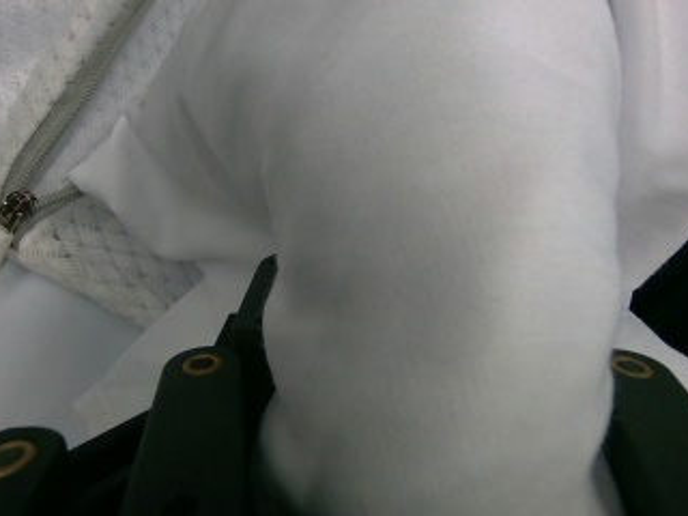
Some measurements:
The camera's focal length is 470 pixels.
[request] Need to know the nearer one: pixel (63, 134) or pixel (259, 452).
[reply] pixel (259, 452)
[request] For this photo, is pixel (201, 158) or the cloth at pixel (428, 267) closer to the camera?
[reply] the cloth at pixel (428, 267)
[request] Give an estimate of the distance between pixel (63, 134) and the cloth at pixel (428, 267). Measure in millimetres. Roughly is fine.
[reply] about 137 mm
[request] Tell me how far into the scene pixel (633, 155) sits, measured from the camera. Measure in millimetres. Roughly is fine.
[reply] about 89 mm
